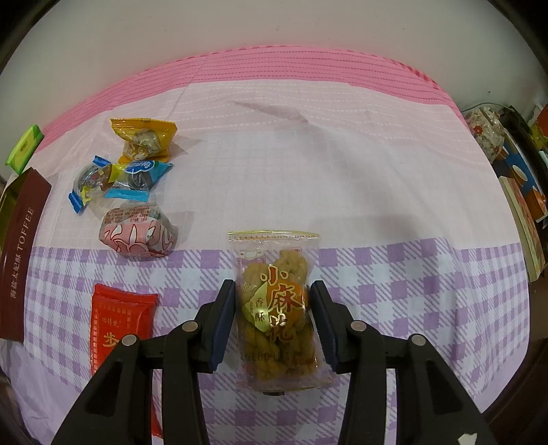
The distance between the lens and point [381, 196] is 15.2 centimeters.
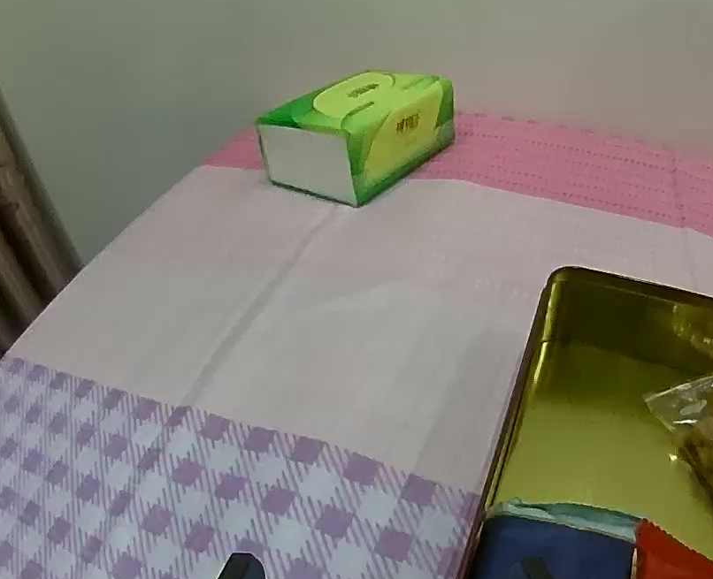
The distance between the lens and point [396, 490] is 21.6 centimeters.
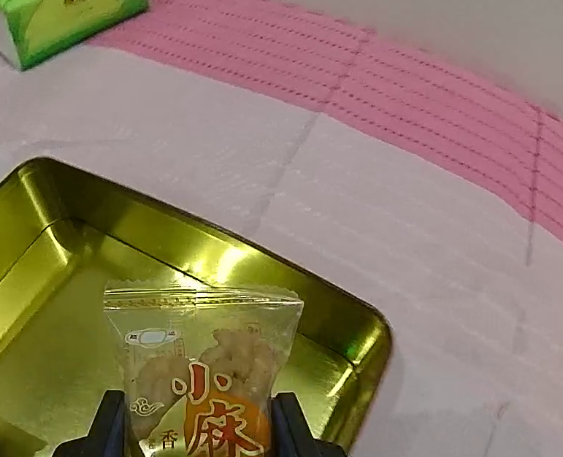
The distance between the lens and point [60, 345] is 19.4 centimeters.
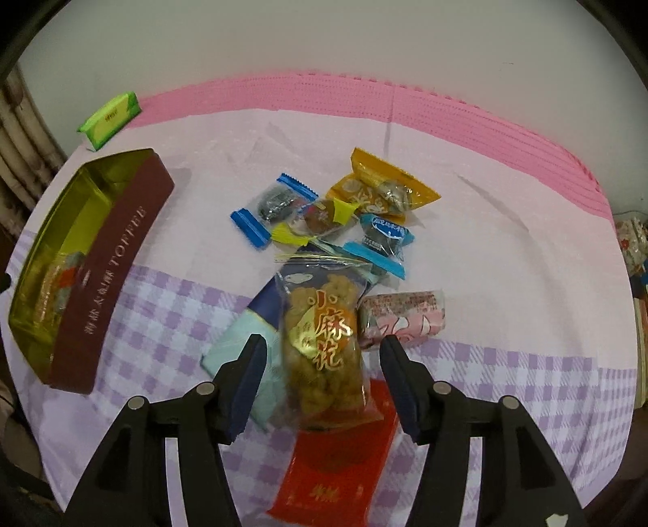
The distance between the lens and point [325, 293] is 13.2 centimeters.
